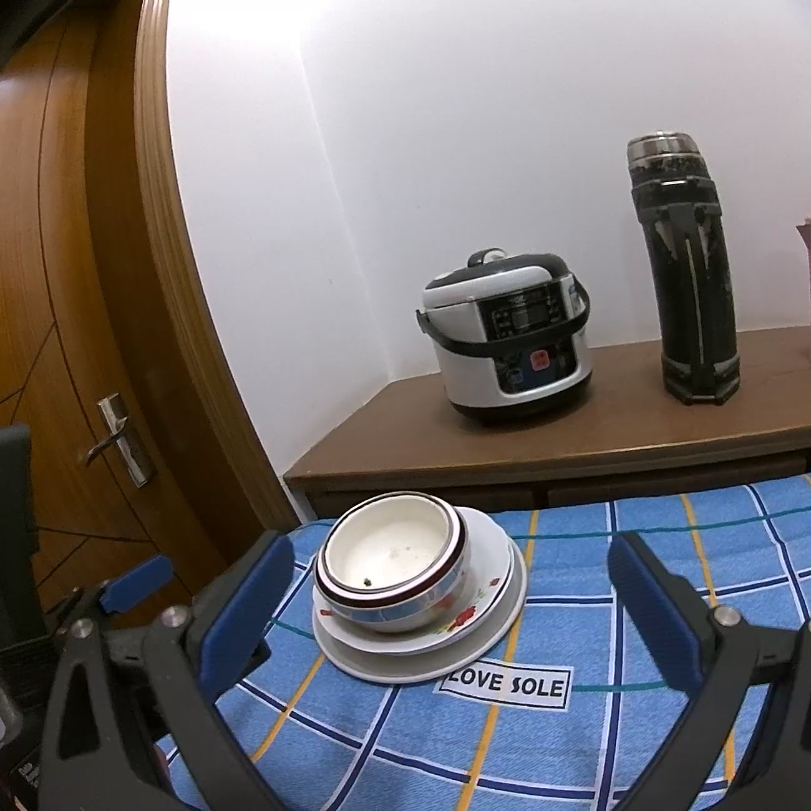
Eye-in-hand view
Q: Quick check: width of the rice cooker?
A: 8.3 in
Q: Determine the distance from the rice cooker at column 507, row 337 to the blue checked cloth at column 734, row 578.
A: 13.7 in
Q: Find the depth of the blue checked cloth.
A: 9.4 in
